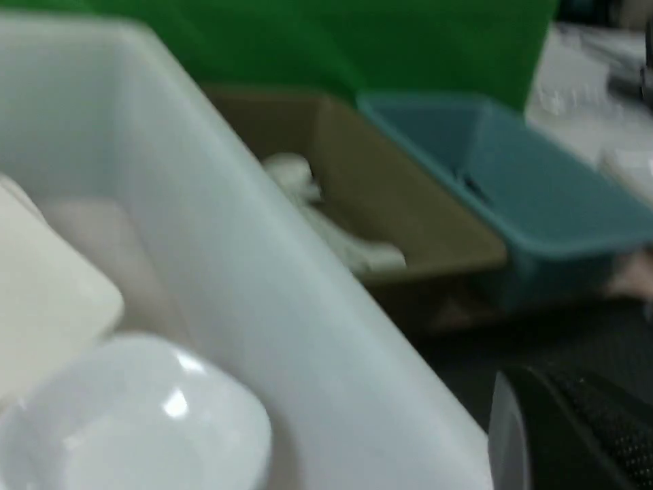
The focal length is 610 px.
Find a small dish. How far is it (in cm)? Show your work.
Pixel: (141, 420)
Edges: (3, 412), (265, 412)
Apparent size = 265 - 3 = 262 px
Real size ≈ 12.9 cm
Distance from the camera = focal length · real size / apparent size = 610 · 12.9 / 262 = 30.0 cm
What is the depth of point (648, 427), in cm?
9.5
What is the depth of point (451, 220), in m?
0.531
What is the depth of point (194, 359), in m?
0.340
